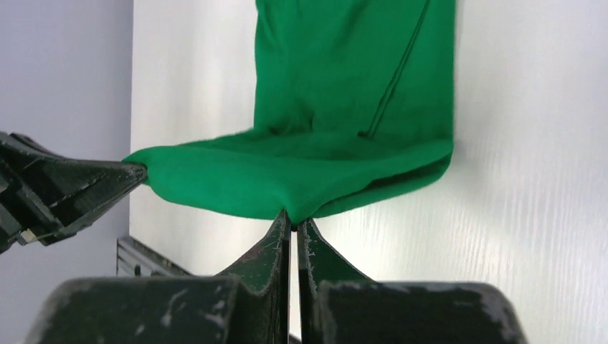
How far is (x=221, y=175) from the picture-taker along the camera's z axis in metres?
0.202

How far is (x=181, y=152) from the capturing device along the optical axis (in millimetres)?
258

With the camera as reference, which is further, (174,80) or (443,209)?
(174,80)

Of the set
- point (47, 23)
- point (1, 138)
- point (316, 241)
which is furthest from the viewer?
point (47, 23)

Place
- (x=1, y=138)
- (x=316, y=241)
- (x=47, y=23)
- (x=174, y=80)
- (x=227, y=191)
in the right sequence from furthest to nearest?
(x=47, y=23) > (x=174, y=80) > (x=1, y=138) > (x=227, y=191) > (x=316, y=241)

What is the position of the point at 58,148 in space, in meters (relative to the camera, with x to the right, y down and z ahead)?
(-0.528, -0.055, 0.657)

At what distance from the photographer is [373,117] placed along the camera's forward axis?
290 millimetres

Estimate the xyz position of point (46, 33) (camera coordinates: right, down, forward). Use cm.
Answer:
(-52.5, -28.6, 62.3)

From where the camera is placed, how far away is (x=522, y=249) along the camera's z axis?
223 mm

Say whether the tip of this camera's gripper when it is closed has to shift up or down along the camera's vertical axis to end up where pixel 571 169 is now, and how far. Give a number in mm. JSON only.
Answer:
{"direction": "up", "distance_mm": 24}

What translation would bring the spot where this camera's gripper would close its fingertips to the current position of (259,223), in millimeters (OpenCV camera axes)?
(-54, 44, 259)

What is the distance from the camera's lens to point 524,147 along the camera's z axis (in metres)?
0.221

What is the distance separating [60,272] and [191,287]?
870 millimetres

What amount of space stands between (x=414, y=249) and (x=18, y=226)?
1.059 ft

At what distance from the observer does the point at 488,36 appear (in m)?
0.234

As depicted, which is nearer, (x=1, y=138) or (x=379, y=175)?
(x=379, y=175)

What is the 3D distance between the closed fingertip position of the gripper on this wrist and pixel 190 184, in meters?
0.109

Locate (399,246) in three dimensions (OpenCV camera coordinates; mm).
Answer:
(87, 67, 284)

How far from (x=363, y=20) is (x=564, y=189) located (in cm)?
21.7

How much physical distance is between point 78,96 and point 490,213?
80.0 centimetres

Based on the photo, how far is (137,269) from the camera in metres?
0.658

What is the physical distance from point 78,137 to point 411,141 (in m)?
0.727

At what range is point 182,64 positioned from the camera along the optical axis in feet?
1.748

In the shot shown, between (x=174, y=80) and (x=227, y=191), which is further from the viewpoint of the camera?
(x=174, y=80)

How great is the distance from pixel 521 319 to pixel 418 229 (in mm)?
95

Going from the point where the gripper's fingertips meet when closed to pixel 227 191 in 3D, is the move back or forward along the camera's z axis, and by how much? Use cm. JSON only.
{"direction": "forward", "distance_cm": 4.4}

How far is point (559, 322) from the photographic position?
0.210 m
